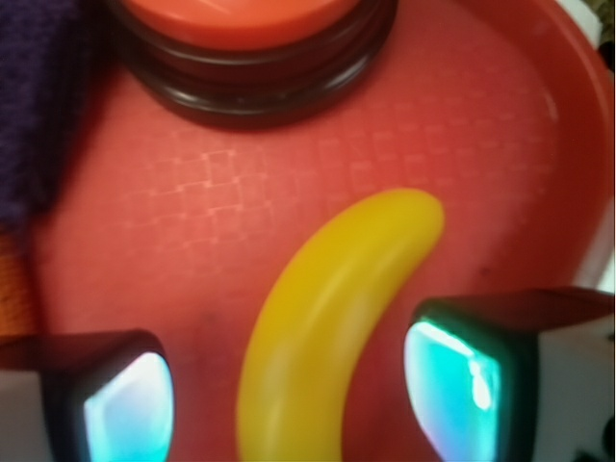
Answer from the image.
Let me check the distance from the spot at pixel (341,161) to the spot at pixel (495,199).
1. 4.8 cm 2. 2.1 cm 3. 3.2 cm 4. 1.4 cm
1. 4.8 cm
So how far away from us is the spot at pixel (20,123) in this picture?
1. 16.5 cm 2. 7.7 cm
2. 7.7 cm
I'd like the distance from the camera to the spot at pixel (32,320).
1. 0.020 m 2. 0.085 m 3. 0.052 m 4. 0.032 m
2. 0.085 m
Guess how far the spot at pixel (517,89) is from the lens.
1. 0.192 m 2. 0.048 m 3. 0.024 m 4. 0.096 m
4. 0.096 m
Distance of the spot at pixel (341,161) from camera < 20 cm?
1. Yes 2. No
1. Yes
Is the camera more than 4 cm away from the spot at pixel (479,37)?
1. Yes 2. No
1. Yes
